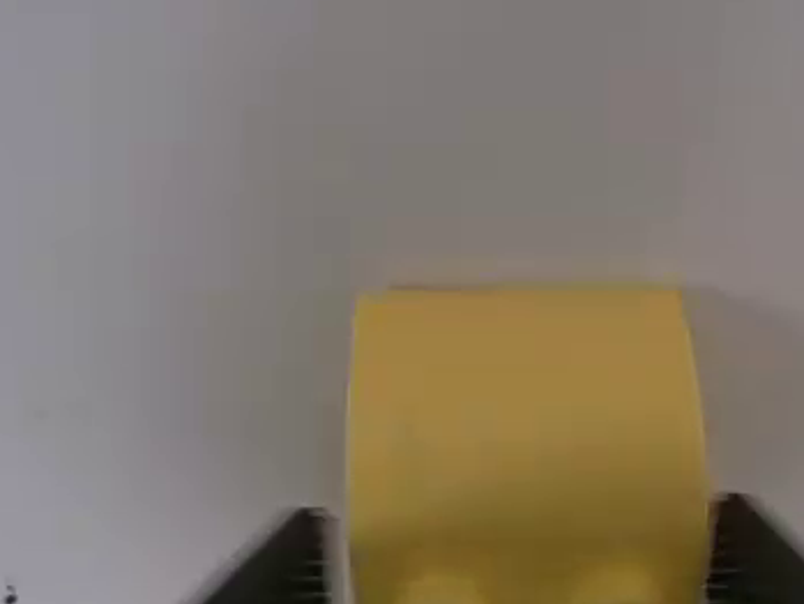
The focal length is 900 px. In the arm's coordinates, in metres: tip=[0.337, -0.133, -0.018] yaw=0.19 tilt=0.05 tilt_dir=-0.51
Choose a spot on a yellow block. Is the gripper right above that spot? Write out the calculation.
Yellow block: at (526, 411)
Where the gripper would land: (521, 551)
Error right in the picture ≈ 0.000 m
Error up in the picture ≈ 0.023 m
Picture right, in the arm's axes = (cos(yaw), sin(yaw)) = (cos(0.19), sin(0.19)) = (0.982, 0.189)
Picture up, in the arm's axes = (-sin(yaw), cos(yaw)) = (-0.189, 0.982)
Move = error right * picture right + error up * picture up = 0.000 * (0.982, 0.189) + 0.023 * (-0.189, 0.982) = (-0.004, 0.023) m
Target = tip + move = (0.337, -0.133) + (-0.004, 0.023) = (0.333, -0.110) m
Length of the move = sqrt((-0.004)^2 + 0.023^2) = 0.023 m
Lined up (within 0.02 m)? 0.023 >= 0.02, so no
